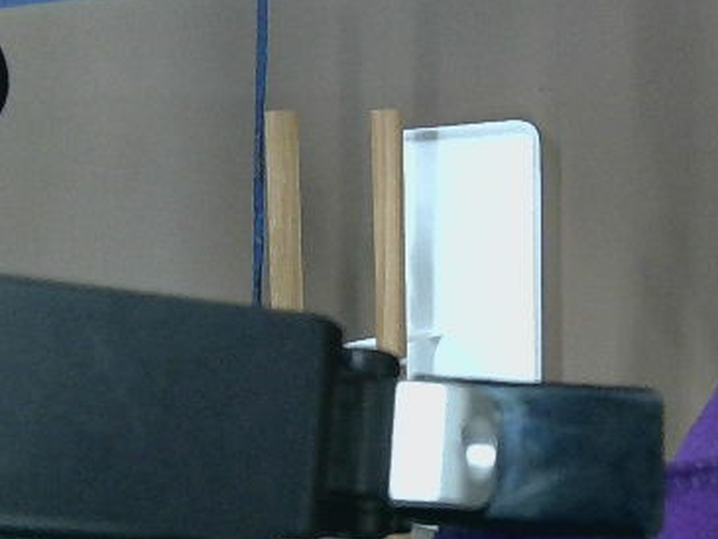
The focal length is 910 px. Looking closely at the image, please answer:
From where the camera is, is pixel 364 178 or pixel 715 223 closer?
pixel 715 223

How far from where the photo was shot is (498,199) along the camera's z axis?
515 millimetres

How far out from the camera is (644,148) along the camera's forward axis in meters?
0.459

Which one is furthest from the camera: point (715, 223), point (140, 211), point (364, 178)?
point (140, 211)

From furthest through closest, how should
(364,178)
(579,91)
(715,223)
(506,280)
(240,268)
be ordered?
1. (240,268)
2. (364,178)
3. (506,280)
4. (579,91)
5. (715,223)

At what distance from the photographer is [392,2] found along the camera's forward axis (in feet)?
1.832

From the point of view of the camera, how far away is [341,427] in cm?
10.8

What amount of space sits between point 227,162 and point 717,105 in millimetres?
354

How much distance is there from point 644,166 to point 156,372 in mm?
400

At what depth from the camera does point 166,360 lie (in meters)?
0.102

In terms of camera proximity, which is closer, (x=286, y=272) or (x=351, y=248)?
(x=286, y=272)

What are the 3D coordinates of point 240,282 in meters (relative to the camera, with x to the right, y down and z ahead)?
(-0.084, 0.009, 0.665)

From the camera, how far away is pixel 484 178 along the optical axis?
52.0 cm

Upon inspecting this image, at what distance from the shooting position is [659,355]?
45.9 centimetres

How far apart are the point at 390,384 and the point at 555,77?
409mm

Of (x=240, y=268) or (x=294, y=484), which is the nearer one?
(x=294, y=484)

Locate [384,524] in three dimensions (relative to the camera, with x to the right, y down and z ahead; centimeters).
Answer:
(0.3, 3.1, 11.1)

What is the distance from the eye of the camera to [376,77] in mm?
571

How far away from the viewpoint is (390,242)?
44.0cm

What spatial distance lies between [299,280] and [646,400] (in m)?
0.347

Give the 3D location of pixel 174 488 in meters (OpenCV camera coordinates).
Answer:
(-0.020, 0.024, 0.101)

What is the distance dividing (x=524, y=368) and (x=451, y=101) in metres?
0.162
